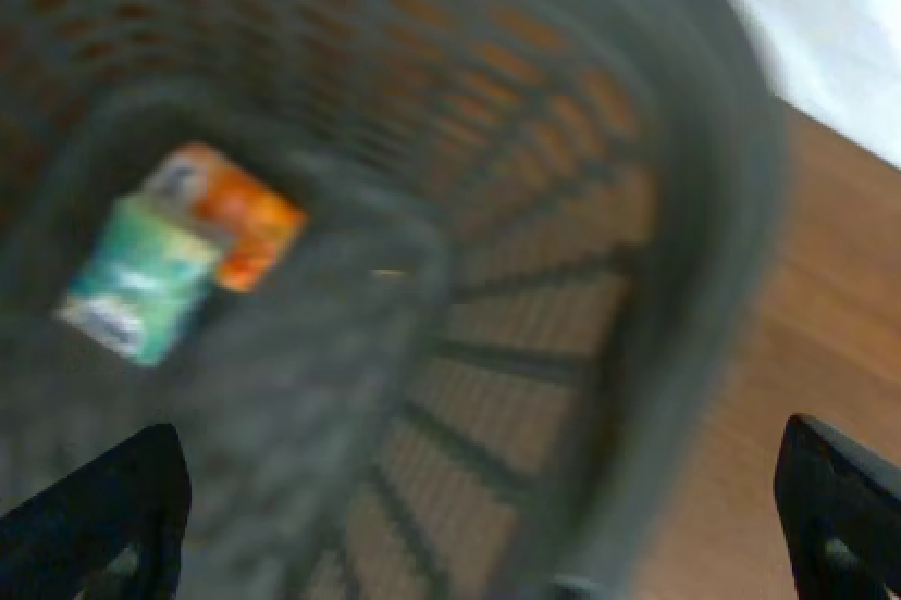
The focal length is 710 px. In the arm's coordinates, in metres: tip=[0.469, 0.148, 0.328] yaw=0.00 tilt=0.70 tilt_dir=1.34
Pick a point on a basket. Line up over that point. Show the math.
Basket: at (704, 188)
Going straight down, the gripper lands at: (376, 392)
Gap right in the picture ≈ 0.070 m
Gap up in the picture ≈ 0.058 m
Picture right, in the arm's axes = (cos(yaw), sin(yaw)) = (cos(0.00), sin(0.00)) = (1.000, 0.000)
Picture up, in the arm's axes = (-sin(yaw), cos(yaw)) = (0.000, 1.000)
Move = gap right · picture right + gap up · picture up = 0.070 · (1.000, 0.000) + 0.058 · (0.000, 1.000) = (0.070, 0.058) m
Goal = tip + move = (0.469, 0.148) + (0.070, 0.058) = (0.539, 0.206) m
Distance to move = √(0.070² + 0.058²) = 0.091 m
Lined up before the move (within 0.02 m)? 0.091 ≥ 0.02, so no
